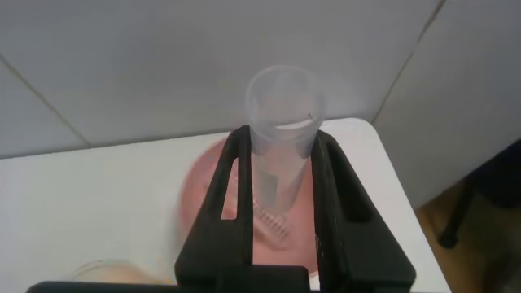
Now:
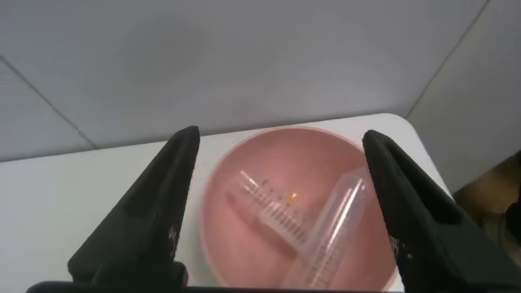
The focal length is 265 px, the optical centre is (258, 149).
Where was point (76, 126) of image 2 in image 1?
[70, 127]
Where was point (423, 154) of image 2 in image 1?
[384, 155]
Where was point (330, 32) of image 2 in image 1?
[294, 48]
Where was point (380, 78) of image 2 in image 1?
[344, 87]
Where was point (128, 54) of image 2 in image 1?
[116, 66]
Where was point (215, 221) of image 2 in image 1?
[190, 211]
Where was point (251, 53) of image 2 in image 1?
[224, 65]
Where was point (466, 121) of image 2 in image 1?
[431, 126]
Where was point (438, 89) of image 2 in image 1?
[398, 97]
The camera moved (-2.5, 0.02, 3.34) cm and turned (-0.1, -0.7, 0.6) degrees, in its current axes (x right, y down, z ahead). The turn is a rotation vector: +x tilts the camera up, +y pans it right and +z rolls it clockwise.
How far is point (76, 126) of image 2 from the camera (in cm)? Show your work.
Match in image 1: (70, 127)
Lens distortion: small
Corrected for the turn = (70, 127) rotated by (0.1, 0.7, -0.6) degrees = (75, 129)
Disparity in y = 129 - 126 = 3 px, too small to triangulate
Estimated depth ≈ 28.4 cm
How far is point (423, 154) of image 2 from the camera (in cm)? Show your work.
Match in image 1: (384, 155)
Lens distortion: small
Corrected for the turn = (384, 155) rotated by (0.1, 0.7, -0.6) degrees = (388, 153)
Disparity in x = 388 - 423 = -35 px
Pixels from centre = 388 - 258 = 130 px
Depth = (focal length × move right - pixels from centre × move ahead) / disparity = (265 × (-2.5) - 130 × 3.34) / (-35) = (-662.5 - 434.2) / (-35) = -1096.7 / (-35) = 31.3 cm
